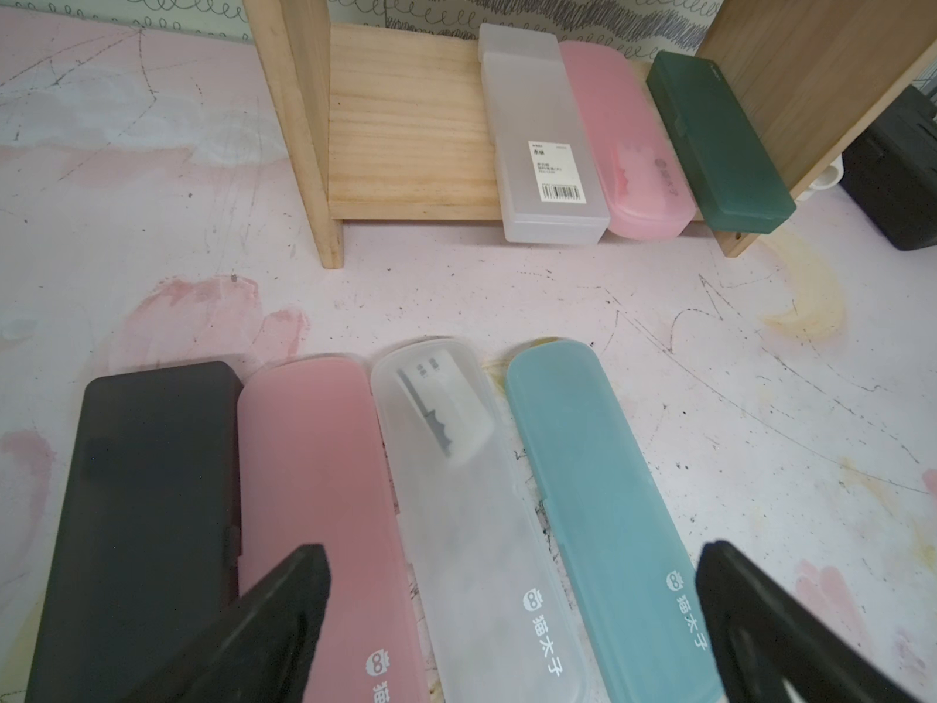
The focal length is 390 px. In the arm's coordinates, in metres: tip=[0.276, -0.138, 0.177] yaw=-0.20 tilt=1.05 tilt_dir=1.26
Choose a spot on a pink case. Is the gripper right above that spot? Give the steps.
Pink case: pixel (315, 489)
Going straight down, the gripper lands at: (462, 591)
Error right in the picture ~ -0.086 m
Error up in the picture ~ 0.046 m
Picture right, in the arm's axes = (cos(yaw), sin(yaw)) = (cos(-0.20), sin(-0.20)) = (0.980, -0.199)
Picture up, in the arm's axes = (-sin(yaw), cos(yaw)) = (0.199, 0.980)
Move = error right * picture right + error up * picture up = -0.086 * (0.980, -0.199) + 0.046 * (0.199, 0.980) = (-0.075, 0.062) m
New position = tip + move = (0.276, -0.138) + (-0.075, 0.062) = (0.201, -0.076) m
Distance to move = sqrt((-0.075)**2 + 0.062**2) = 0.097 m
Lined up (within 0.02 m)? 0.097 >= 0.02, so no
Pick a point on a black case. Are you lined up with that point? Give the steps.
Black case: pixel (143, 582)
Going straight down, the gripper lands at: (462, 591)
Error right in the picture ~ -0.149 m
Error up in the picture ~ 0.001 m
Picture right, in the arm's axes = (cos(yaw), sin(yaw)) = (cos(-0.20), sin(-0.20)) = (0.980, -0.199)
Picture up, in the arm's axes = (-sin(yaw), cos(yaw)) = (0.199, 0.980)
Move = error right * picture right + error up * picture up = -0.149 * (0.980, -0.199) + 0.001 * (0.199, 0.980) = (-0.146, 0.031) m
New position = tip + move = (0.276, -0.138) + (-0.146, 0.031) = (0.130, -0.107) m
Distance to move = sqrt((-0.146)**2 + 0.031**2) = 0.149 m
Lined up (within 0.02 m)? 0.149 >= 0.02, so no
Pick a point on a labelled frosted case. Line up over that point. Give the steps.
Labelled frosted case: pixel (491, 589)
Going straight down, the gripper lands at: (462, 591)
Error right in the picture ~ 0.017 m
Error up in the picture ~ 0.000 m
Picture right, in the arm's axes = (cos(yaw), sin(yaw)) = (cos(-0.20), sin(-0.20)) = (0.980, -0.199)
Picture up, in the arm's axes = (-sin(yaw), cos(yaw)) = (0.199, 0.980)
Move = error right * picture right + error up * picture up = 0.017 * (0.980, -0.199) + 0.000 * (0.199, 0.980) = (0.017, -0.003) m
New position = tip + move = (0.276, -0.138) + (0.017, -0.003) = (0.293, -0.141) m
Distance to move = sqrt(0.017**2 + (-0.003)**2) = 0.017 m
Lined up already (within 0.02 m)? 0.017 < 0.02, so yes
